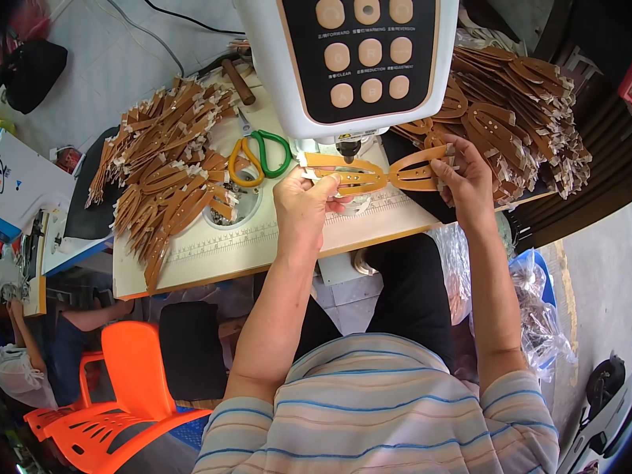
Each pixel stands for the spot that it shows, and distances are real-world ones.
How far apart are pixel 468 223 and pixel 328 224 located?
0.183 metres

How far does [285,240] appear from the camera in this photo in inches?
10.06

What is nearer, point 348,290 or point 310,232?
point 310,232

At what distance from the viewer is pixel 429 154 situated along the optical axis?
0.928ft

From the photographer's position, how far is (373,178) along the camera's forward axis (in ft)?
0.949

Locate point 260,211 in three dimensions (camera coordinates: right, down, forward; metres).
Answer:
(-0.081, -0.038, 0.351)

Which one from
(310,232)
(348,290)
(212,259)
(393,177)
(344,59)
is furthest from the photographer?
(348,290)

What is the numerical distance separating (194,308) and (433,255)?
2.024ft

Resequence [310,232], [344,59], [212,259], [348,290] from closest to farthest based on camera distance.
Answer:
[344,59]
[310,232]
[212,259]
[348,290]

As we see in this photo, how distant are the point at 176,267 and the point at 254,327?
0.590 ft

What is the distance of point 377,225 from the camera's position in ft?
1.057

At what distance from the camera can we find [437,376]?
9.39 inches

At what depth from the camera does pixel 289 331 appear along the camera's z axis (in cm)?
28.2

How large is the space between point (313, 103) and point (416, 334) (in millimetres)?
463

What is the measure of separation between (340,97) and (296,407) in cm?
26.5

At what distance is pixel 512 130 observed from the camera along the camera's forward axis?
0.216 m

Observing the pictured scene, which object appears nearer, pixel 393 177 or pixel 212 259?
pixel 393 177

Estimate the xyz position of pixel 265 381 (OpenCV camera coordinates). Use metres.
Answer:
(-0.065, 0.188, 0.272)

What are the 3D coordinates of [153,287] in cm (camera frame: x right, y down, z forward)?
(-27.9, 8.6, 34.4)

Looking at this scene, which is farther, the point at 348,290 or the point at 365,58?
the point at 348,290

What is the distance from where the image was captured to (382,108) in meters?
0.115

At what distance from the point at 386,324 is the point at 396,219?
27.5 centimetres

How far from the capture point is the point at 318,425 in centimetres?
18.6
